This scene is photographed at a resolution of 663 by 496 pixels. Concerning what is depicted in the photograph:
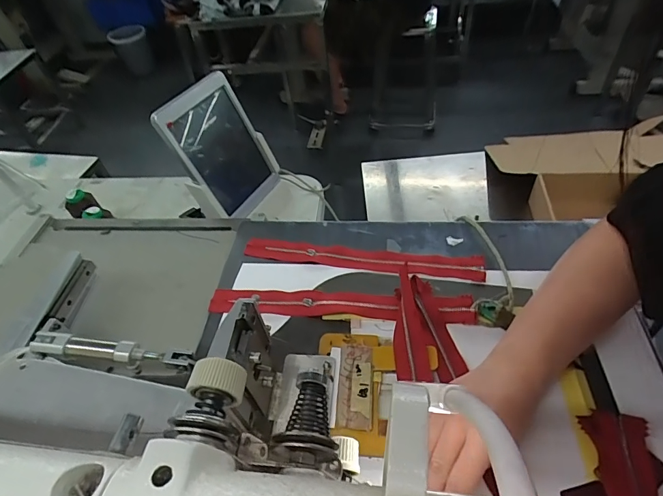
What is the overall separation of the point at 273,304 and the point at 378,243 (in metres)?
0.154

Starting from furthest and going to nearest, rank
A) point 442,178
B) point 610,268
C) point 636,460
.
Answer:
point 442,178 > point 610,268 > point 636,460

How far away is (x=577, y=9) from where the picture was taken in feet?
5.359

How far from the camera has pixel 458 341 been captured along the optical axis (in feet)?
1.347

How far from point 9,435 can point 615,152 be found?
1209mm

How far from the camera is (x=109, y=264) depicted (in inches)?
20.75

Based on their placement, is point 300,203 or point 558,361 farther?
point 300,203

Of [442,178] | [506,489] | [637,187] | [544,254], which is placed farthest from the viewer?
[442,178]

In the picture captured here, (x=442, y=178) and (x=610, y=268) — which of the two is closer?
(x=610, y=268)

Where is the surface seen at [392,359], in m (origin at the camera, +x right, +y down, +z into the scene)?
(0.060, 0.110, 0.390)

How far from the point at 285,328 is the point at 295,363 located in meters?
0.048

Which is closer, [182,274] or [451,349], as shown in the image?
[451,349]

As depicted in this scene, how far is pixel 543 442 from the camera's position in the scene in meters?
0.340

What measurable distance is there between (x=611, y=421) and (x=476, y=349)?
121mm

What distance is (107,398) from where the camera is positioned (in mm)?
294

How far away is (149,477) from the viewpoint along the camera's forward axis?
110mm

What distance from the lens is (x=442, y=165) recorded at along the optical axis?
3.421 ft

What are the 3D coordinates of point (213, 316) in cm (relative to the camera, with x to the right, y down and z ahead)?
(-13.4, 7.8, 45.2)

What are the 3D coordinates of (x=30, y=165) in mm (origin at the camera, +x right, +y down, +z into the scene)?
(-1152, -314, 1515)

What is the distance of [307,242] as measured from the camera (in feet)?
1.682

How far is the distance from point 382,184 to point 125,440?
905mm

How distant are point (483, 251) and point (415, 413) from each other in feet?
1.311

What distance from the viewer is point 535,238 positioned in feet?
1.595
